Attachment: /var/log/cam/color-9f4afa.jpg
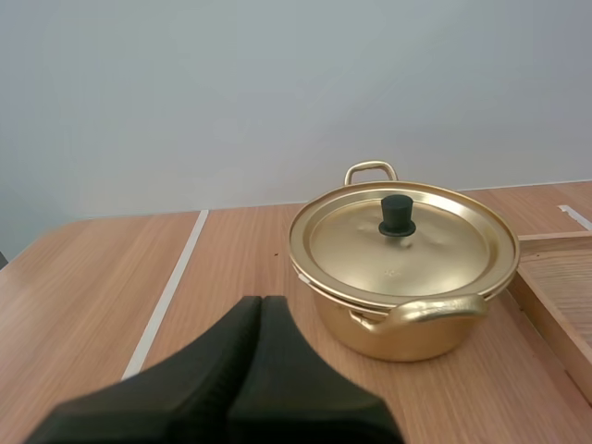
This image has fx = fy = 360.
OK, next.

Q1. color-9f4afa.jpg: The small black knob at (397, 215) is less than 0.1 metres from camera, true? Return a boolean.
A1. false

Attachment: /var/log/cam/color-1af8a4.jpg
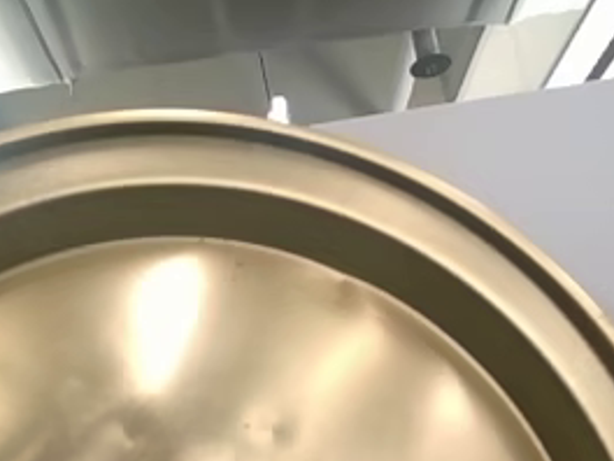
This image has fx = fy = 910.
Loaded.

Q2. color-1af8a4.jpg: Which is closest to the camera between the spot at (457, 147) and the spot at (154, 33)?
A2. spot at (457, 147)

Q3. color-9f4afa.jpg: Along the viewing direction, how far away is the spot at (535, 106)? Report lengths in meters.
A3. 0.421

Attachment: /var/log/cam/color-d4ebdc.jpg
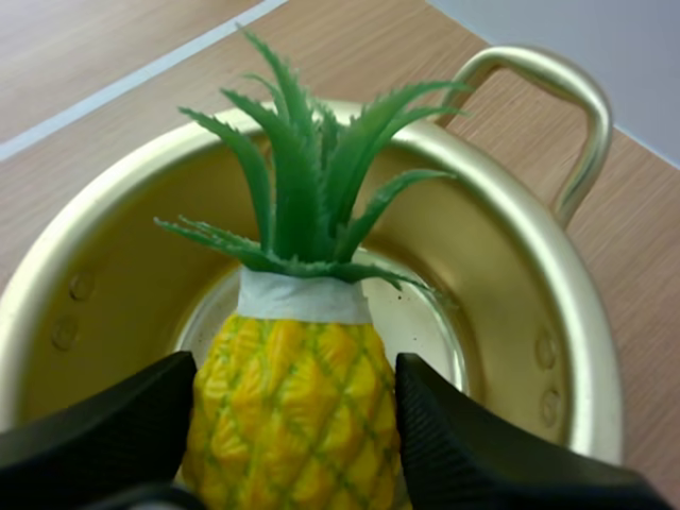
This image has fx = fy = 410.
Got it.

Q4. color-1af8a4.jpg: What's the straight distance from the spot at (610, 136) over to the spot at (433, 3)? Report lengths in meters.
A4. 1.019

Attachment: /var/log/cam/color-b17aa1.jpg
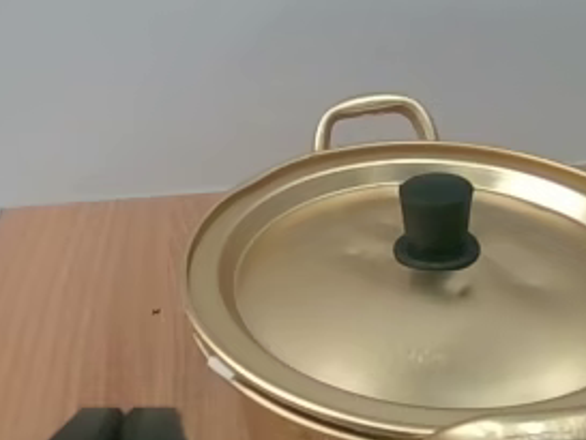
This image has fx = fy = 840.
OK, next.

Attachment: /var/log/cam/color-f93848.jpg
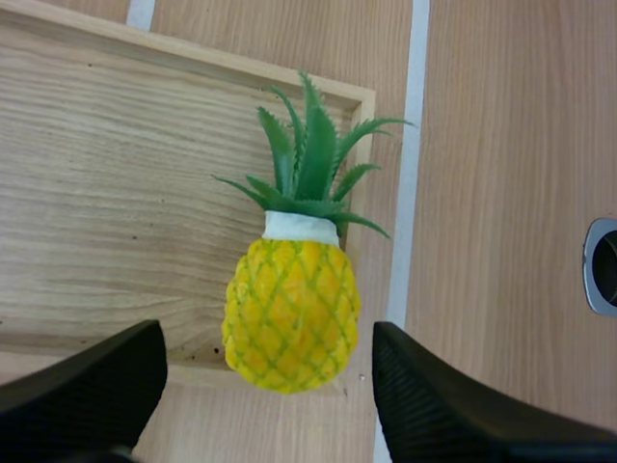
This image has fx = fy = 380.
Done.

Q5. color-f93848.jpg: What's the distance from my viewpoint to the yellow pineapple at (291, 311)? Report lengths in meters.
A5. 0.140

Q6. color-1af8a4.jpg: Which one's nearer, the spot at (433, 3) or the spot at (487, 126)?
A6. spot at (487, 126)

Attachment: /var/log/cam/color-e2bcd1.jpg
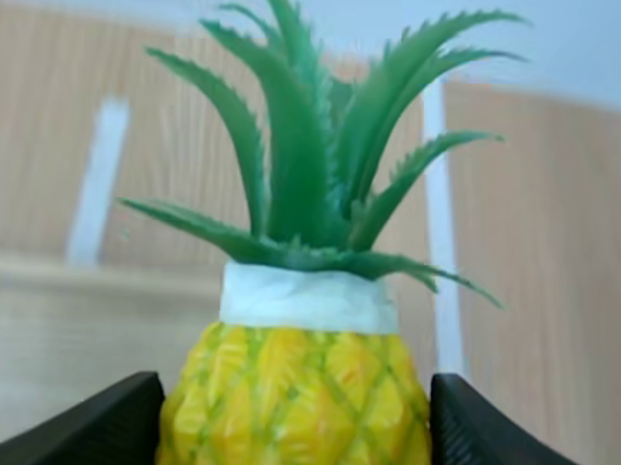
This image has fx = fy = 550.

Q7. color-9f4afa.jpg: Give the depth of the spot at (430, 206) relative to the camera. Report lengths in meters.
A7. 0.315

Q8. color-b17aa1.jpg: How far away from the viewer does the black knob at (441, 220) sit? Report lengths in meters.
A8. 0.267

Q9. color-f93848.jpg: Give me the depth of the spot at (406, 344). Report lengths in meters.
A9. 0.094

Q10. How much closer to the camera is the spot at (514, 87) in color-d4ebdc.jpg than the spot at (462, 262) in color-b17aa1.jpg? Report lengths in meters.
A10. 0.038

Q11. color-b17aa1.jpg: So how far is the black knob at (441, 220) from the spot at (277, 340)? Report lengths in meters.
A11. 0.064

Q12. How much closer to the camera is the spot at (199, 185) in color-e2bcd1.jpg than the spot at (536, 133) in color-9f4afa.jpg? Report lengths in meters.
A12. 0.172

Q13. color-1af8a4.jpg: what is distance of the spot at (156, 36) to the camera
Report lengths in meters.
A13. 1.421

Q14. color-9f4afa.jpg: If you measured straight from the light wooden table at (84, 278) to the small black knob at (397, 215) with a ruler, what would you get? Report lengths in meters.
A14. 0.335

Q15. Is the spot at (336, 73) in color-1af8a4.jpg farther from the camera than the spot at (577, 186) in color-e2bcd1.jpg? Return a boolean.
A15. true

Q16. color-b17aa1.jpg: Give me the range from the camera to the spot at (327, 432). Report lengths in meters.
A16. 0.229

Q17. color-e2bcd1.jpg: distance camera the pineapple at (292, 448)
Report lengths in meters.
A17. 0.093

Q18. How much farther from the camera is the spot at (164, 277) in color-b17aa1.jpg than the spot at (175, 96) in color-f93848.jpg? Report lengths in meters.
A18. 0.224

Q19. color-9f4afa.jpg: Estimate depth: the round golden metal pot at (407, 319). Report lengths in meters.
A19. 0.193

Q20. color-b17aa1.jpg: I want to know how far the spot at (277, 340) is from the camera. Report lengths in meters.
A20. 0.259

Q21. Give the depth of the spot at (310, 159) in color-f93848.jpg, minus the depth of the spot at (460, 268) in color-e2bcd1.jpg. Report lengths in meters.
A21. -0.119

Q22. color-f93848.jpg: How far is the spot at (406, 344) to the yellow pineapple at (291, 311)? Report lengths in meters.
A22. 0.056

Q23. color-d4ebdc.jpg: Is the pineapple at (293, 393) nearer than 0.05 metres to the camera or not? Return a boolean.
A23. false

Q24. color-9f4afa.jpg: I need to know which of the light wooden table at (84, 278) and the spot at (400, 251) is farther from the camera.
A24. light wooden table at (84, 278)

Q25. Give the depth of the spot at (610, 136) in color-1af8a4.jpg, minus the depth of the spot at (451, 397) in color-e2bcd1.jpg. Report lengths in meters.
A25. 0.371

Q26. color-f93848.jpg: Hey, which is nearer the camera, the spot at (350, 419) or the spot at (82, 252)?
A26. spot at (82, 252)

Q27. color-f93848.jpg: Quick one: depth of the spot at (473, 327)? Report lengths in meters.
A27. 0.231

